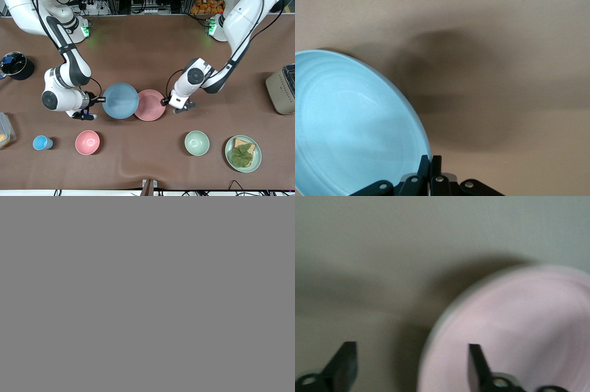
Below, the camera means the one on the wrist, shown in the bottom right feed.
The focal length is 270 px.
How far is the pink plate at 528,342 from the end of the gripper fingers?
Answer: 12.4 cm.
